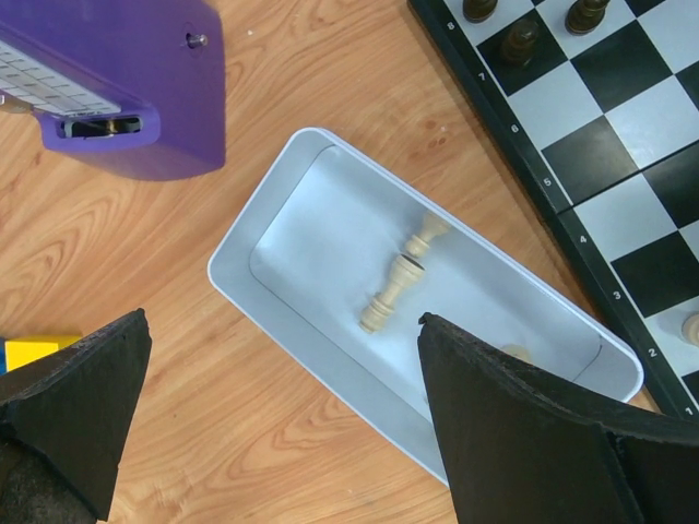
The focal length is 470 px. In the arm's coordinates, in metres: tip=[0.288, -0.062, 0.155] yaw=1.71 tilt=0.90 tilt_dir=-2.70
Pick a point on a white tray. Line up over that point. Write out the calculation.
White tray: at (255, 295)
Where the gripper would land: (365, 287)
Error right in the image ~ -0.058 m
Error up in the image ~ -0.005 m
Image right, in the arm's axes = (cos(yaw), sin(yaw)) = (cos(1.71), sin(1.71)) = (-0.139, 0.990)
Image up, in the arm's axes = (-sin(yaw), cos(yaw)) = (-0.990, -0.139)
Move = error right * image right + error up * image up = -0.058 * (-0.139, 0.990) + (-0.005) * (-0.990, -0.139) = (0.013, -0.057) m
Goal = tip + move = (0.288, -0.062) + (0.013, -0.057) = (0.301, -0.119) m
Distance to move = sqrt(0.013**2 + (-0.057)**2) = 0.058 m
Already lined up (within 0.02 m)? 0.058 >= 0.02, so no
